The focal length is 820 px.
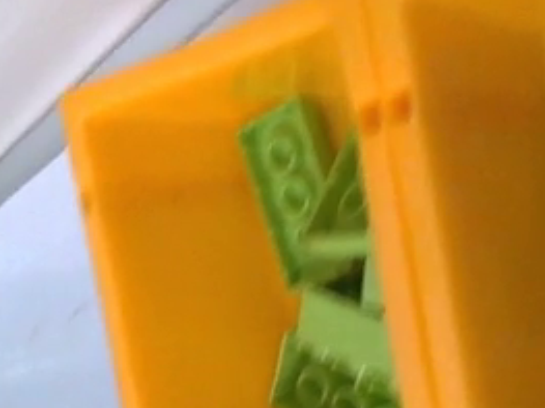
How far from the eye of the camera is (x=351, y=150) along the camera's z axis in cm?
25.4

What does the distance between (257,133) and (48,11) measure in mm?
113

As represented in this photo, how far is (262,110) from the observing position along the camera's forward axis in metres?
0.29

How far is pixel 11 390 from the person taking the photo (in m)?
0.46

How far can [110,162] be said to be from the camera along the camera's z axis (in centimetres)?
27.2

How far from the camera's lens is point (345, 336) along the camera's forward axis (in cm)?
26.1

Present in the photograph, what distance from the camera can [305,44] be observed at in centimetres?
21.8

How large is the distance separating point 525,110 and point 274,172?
0.11 meters

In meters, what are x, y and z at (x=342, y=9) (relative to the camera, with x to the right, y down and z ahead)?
(0.017, -0.046, 0.199)

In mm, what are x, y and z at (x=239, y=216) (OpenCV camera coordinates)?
(-11, 5, 307)

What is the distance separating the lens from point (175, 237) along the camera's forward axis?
286mm

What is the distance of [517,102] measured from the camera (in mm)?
220

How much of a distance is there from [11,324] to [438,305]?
1.058ft

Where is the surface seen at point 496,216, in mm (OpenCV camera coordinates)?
(57, 3, 203)

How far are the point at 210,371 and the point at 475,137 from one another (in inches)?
5.32

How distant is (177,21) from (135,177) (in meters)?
0.10

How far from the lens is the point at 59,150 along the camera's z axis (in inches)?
16.42

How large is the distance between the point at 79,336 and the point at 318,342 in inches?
7.21
